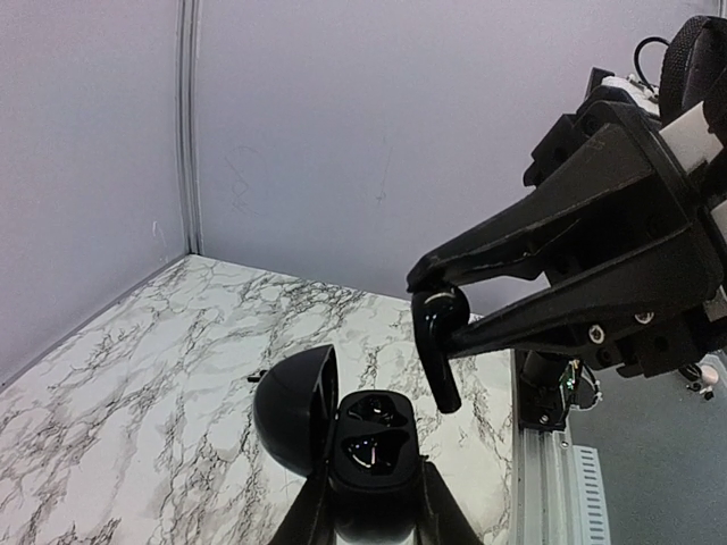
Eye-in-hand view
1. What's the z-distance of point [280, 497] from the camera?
The depth is 34.7 cm.
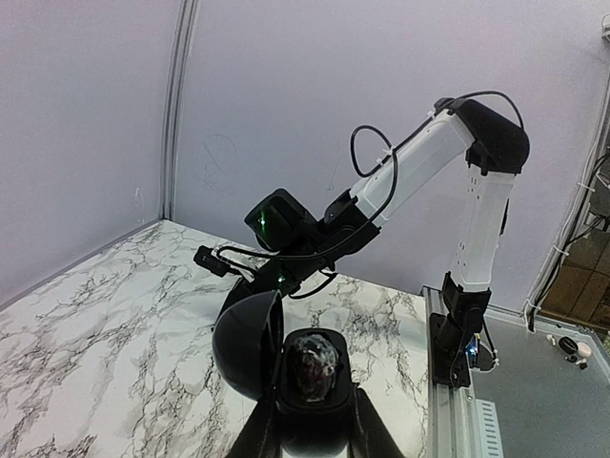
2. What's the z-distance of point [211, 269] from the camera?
The depth is 45.2 cm.
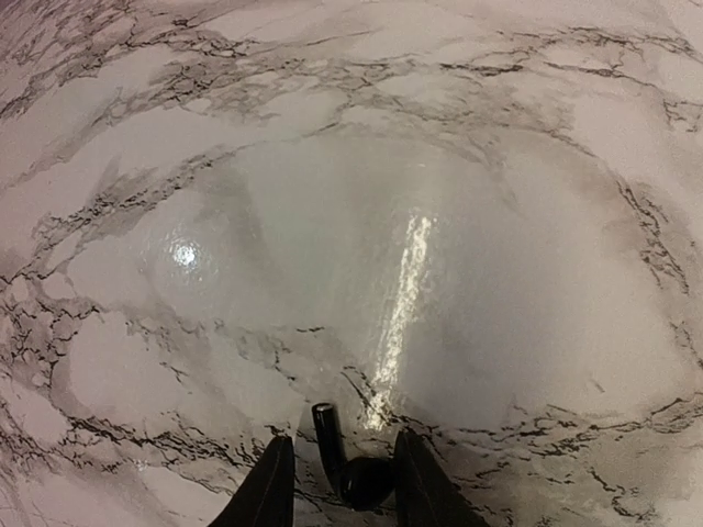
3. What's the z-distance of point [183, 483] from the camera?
The depth is 10.7 cm.
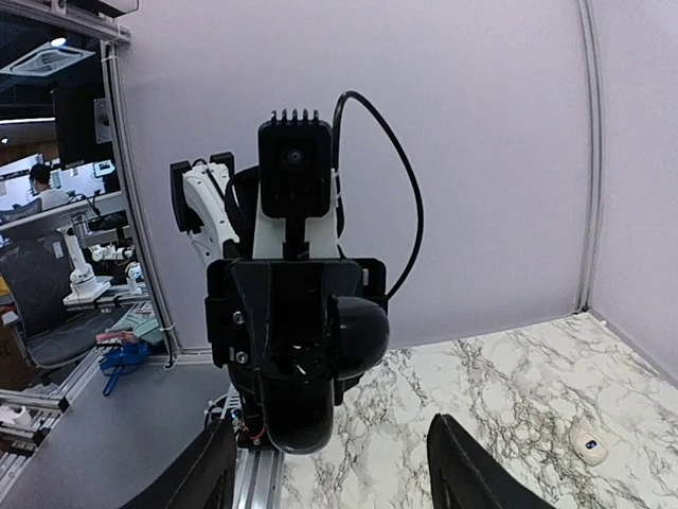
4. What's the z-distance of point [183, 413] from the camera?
The depth is 60.0 cm.
